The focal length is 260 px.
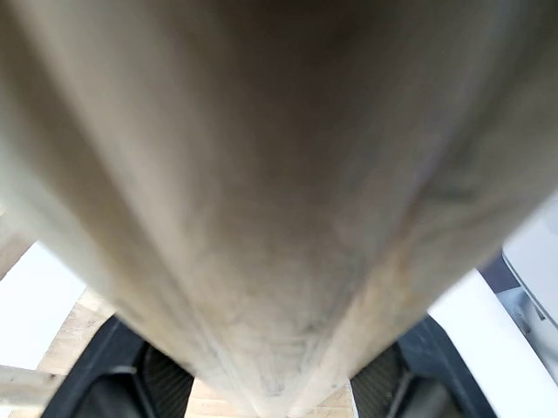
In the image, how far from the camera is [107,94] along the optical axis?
0.128ft

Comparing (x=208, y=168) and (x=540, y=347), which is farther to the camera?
(x=540, y=347)

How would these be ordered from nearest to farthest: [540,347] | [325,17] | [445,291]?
[325,17]
[445,291]
[540,347]

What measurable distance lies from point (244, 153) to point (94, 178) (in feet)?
0.095

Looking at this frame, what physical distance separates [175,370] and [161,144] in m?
0.053

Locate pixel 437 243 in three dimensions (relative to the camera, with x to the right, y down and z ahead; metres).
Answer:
(0.032, 0.003, 0.054)

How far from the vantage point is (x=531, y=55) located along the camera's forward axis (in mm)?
37

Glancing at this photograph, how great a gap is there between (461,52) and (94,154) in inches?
2.29

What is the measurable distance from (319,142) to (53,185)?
50mm

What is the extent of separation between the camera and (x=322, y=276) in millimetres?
49

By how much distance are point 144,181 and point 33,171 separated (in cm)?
2.4

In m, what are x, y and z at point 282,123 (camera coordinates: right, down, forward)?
(0.000, -0.015, 0.037)

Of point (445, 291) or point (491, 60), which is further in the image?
point (445, 291)

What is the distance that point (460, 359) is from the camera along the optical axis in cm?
5.4

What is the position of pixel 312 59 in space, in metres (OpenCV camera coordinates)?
(0.004, -0.022, 0.034)

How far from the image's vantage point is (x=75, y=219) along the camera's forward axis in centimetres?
5.3

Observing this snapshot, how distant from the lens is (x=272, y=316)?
0.054 m

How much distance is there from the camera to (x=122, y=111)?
40 mm

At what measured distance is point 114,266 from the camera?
56mm

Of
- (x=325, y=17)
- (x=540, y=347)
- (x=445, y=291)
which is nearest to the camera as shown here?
(x=325, y=17)

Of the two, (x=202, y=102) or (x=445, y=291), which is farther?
(x=445, y=291)

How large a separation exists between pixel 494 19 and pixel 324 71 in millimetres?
24

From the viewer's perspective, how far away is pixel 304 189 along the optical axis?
0.133 feet
